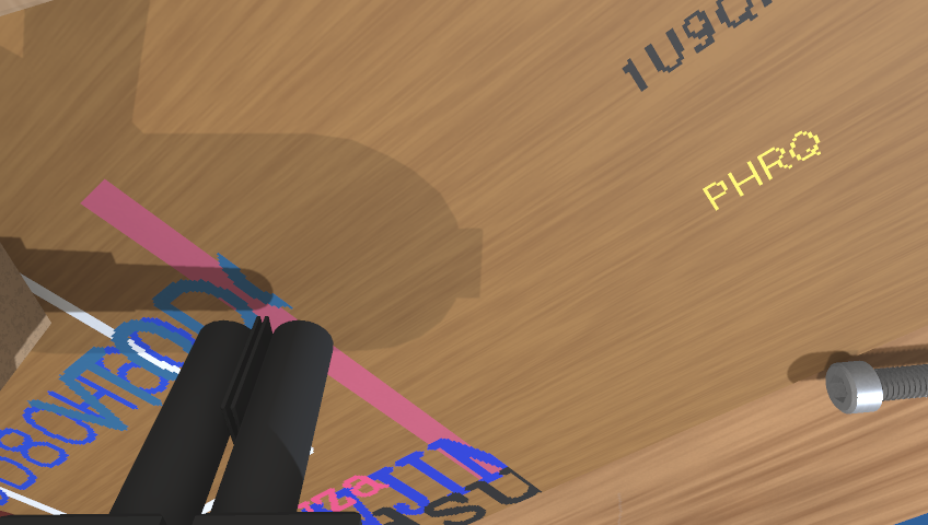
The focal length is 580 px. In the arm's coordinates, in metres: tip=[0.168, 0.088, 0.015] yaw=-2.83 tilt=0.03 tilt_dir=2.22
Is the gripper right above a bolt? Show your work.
Bolt: at (873, 386)
Going straight down, the gripper lands at: (283, 291)
Error right in the picture ≈ 0.137 m
Error up in the picture ≈ -0.023 m
Picture right, in the arm's axes = (cos(yaw), sin(yaw)) = (cos(-2.83), sin(-2.83)) = (-0.952, -0.307)
Picture up, in the arm's axes = (-sin(yaw), cos(yaw)) = (0.307, -0.952)
Move = error right × picture right + error up × picture up = 0.137 × (-0.952, -0.307) + (-0.023) × (0.307, -0.952) = (-0.137, -0.020) m
New position = tip + move = (0.168, 0.088) + (-0.137, -0.020) = (0.031, 0.068) m
Length of the move = √((-0.137)² + (-0.020)²) = 0.138 m
Lined up (within 0.02 m)? 0.138 ≥ 0.02, so no
